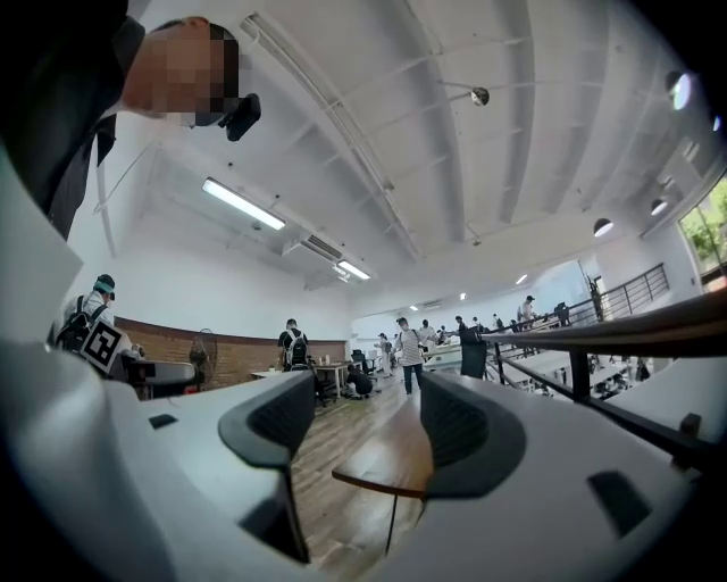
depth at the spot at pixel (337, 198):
2.67 m
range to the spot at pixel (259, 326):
3.05 m
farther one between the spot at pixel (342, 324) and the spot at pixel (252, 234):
the spot at pixel (342, 324)
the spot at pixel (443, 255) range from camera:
4.53 m
